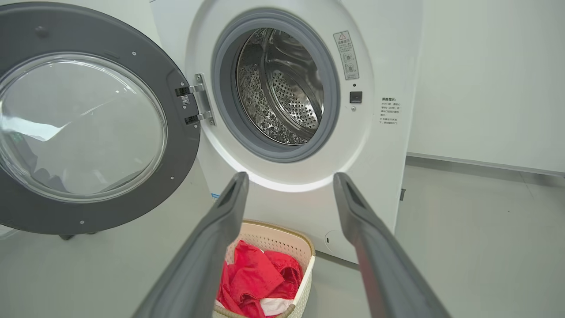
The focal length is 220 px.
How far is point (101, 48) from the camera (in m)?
0.399
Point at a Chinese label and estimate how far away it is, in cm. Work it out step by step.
Pixel: (342, 38)
Endpoints: (340, 32), (353, 78)
Apparent span = √((353 - 340)² + (78 - 32)²) = 48 px
Actual span ≈ 7.9 cm
Distance from the camera = focal length × actual span / apparent span = 220 × 7.9 / 48 = 36.2 cm
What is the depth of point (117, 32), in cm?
40.8
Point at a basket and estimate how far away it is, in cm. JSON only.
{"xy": [267, 235], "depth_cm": 60.2}
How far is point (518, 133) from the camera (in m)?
0.737
